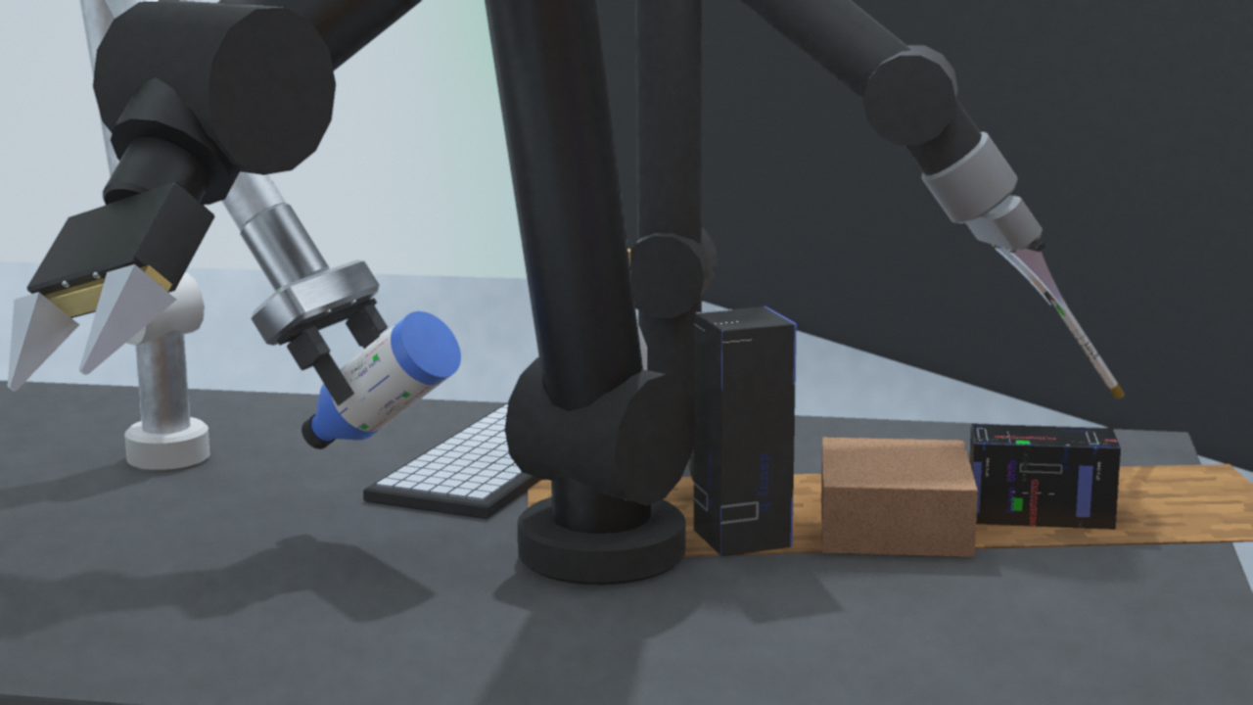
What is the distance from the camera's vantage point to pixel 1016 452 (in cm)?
162.3

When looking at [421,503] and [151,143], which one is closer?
[151,143]

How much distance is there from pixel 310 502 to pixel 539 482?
0.714 feet

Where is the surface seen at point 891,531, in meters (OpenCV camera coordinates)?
(0.226, 0.152, 1.568)

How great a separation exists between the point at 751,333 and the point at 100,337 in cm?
60.8

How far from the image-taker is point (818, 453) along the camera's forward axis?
72.78 inches

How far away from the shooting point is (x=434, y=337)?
1.554m

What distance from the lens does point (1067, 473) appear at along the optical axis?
5.320 feet

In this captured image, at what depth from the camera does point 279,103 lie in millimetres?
1206

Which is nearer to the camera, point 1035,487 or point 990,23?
point 1035,487

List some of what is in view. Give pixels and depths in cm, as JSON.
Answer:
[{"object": "box", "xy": [744, 429], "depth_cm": 155.0}]

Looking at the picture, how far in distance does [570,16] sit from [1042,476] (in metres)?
0.601

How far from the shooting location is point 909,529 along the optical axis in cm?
156.6

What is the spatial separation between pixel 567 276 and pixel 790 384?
0.229m

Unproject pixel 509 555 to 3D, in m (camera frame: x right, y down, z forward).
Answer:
(-0.101, 0.175, 1.584)

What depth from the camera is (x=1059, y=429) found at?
1662 mm

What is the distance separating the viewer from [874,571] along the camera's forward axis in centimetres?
154.4

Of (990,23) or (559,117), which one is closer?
(559,117)
